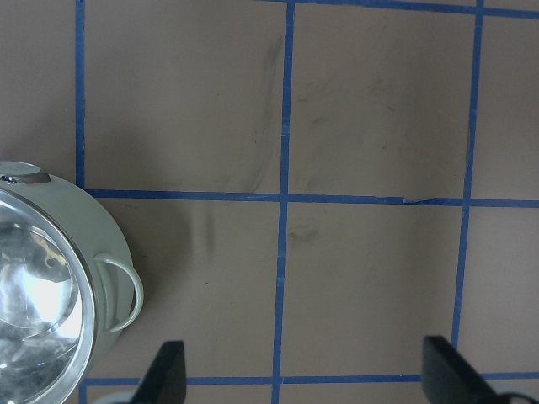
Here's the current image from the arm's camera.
### How much more forward travel do the fingers need to be level with the lid at (47, 316) in m? Round it. Digits only.
0.24

### Left of the end effector or right of it, where's the lid at (47, 316)?
left

